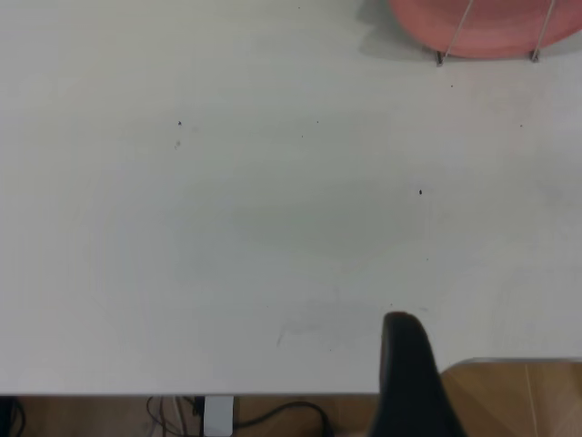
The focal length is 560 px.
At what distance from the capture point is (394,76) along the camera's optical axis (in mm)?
491

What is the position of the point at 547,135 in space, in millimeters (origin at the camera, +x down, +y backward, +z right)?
(-74, -460, 205)

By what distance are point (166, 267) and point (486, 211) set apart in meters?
0.25

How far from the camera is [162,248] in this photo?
0.44m

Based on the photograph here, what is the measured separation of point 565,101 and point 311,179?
22.3 cm

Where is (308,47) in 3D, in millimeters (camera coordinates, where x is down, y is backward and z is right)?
(-161, -507, 10)

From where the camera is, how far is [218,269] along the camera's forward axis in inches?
16.98

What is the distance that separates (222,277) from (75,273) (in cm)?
11.5

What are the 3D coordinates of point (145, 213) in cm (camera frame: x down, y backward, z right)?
(-0.9, -45.2, -12.3)

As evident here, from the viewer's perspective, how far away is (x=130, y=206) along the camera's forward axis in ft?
1.49

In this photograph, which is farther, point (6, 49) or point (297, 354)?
point (6, 49)

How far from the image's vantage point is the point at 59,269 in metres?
0.44

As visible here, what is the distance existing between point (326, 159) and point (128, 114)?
179mm

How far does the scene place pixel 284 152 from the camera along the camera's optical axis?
1.534 feet

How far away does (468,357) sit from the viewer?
39.8 centimetres

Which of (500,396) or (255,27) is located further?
(500,396)

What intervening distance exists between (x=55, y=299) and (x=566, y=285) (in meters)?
0.38

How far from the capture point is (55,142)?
481 millimetres

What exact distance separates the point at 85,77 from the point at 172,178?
0.13 metres

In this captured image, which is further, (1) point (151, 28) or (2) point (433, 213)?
(1) point (151, 28)

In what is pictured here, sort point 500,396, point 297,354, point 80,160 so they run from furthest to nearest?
point 500,396 > point 80,160 > point 297,354

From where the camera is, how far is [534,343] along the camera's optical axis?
399 mm

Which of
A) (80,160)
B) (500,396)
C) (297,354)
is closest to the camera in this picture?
(297,354)
